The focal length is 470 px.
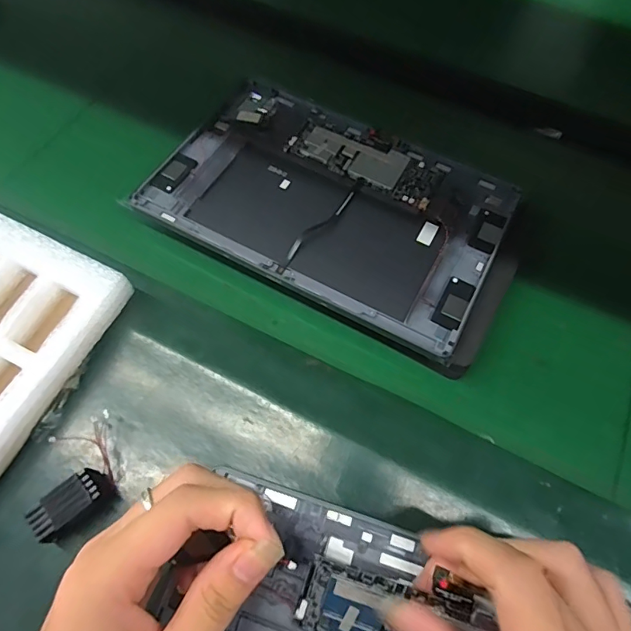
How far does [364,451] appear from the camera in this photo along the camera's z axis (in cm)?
28.4

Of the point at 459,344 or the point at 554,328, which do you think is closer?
the point at 459,344

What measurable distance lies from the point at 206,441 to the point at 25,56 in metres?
0.67

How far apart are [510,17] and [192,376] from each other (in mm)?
685

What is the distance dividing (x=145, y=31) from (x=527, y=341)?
761 millimetres

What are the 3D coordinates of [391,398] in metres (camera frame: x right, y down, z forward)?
(0.049, 0.054, 0.302)

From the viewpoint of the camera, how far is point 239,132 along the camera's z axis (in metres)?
0.38

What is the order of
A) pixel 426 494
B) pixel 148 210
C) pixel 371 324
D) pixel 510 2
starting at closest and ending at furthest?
pixel 426 494, pixel 371 324, pixel 148 210, pixel 510 2

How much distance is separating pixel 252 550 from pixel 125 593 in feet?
0.15

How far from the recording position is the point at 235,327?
0.32 m

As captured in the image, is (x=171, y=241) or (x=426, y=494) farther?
(x=171, y=241)

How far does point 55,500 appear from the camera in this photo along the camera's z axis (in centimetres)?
25.1

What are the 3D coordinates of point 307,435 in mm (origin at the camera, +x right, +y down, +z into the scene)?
(-5, 74, 286)

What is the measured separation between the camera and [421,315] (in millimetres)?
307

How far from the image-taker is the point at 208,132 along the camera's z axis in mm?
375

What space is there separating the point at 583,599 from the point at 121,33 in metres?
0.88

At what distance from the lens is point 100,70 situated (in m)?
0.75

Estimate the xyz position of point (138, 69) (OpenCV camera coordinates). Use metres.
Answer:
(-0.297, -0.413, 0.784)

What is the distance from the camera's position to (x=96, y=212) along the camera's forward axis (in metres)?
0.37

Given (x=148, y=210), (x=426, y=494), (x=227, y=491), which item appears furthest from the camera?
(x=148, y=210)

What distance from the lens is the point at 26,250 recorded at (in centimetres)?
30.3

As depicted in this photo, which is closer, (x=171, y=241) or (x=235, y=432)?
(x=235, y=432)

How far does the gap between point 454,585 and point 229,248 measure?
9.29 inches
